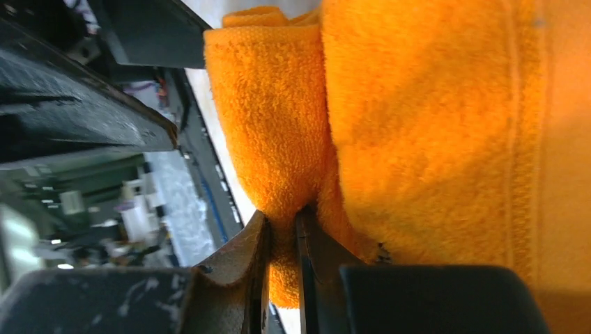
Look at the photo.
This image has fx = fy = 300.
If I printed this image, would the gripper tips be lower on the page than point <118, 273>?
no
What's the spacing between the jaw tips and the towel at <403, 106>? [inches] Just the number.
3.2
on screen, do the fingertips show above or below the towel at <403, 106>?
below
